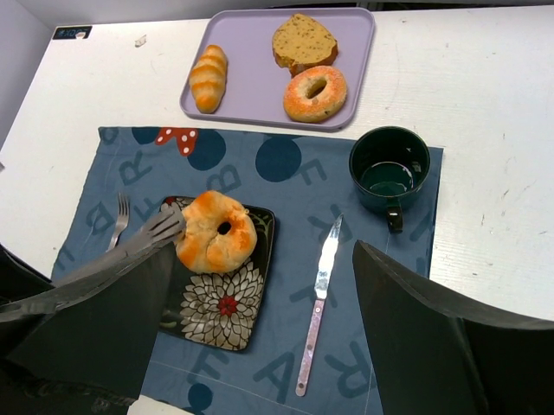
More than 800 mm between the camera and the plate at (227, 314)? (Use "None" if it's out of view.)
Nope
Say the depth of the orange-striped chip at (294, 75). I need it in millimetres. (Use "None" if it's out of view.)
None
Point to any bread. (Use "None" if it's out of view.)
(217, 230)
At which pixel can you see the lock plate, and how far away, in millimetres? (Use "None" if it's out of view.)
None
